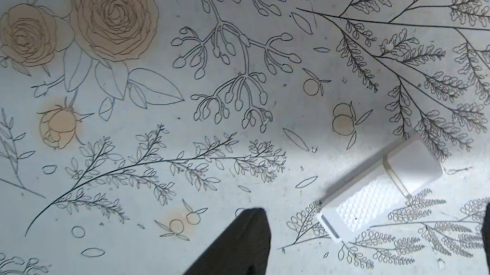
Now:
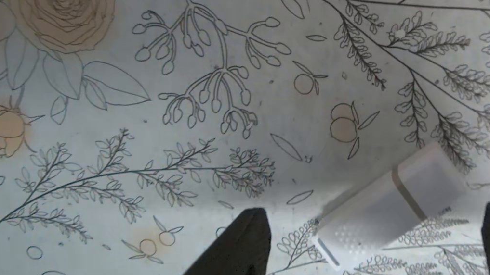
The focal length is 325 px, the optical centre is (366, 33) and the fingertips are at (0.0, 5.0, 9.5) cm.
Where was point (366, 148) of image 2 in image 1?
[362, 140]
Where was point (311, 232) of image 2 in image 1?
[316, 211]
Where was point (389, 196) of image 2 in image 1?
[381, 180]
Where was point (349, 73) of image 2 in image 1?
[348, 78]
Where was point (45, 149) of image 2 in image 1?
[92, 142]
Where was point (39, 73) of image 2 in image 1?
[91, 78]
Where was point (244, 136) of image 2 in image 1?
[261, 130]
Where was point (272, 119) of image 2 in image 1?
[284, 116]
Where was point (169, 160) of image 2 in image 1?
[197, 151]
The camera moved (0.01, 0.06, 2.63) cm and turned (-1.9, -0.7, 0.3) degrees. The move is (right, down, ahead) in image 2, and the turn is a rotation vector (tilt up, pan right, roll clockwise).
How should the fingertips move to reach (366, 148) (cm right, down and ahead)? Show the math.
Same point in image 1: (362, 140)
Lens distortion: small
Corrected for the turn = (362, 140) rotated by (1.9, 0.7, -0.3) degrees = (367, 128)
Parallax in y = 128 - 148 = -20 px
Pixels from centre = 128 - 33 = 95 px
Depth = (focal length * move down - pixels from centre * move ahead) / parallax = (325 * 0.06 - 95 * 2.63) / (-20) = (19.5 - 249.85) / (-20) = -230.35 / (-20) = 11.5 cm
Right of the camera ~ 0.0 cm
Down from the camera ~ 3.8 cm
From the fingertips = (right, down, depth) - fingertips = (0.0, 3.8, 11.5) - (0.0, 5.0, 9.5) = (0.0, -1.2, 2.0) cm
Is that point where the fingertips would close? no
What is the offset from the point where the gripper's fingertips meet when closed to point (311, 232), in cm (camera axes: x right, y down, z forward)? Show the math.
Same point in image 1: (316, 211)
Lens distortion: small
Corrected for the turn = (316, 211) rotated by (1.9, 0.7, -0.3) degrees = (322, 197)
Parallax in y = 197 - 232 = -35 px
Pixels from centre = 197 - 33 = 164 px
Depth = (focal length * move down - pixels from centre * move ahead) / parallax = (325 * 0.06 - 164 * 2.63) / (-35) = (19.5 - 431.32) / (-35) = -411.82 / (-35) = 11.8 cm
Right of the camera ~ -2.0 cm
Down from the camera ~ 6.8 cm
From the fingertips = (right, down, depth) - fingertips = (-2.0, 6.8, 11.8) - (0.0, 5.0, 9.5) = (-2.0, 1.8, 2.3) cm
Is that point where the fingertips would close? no
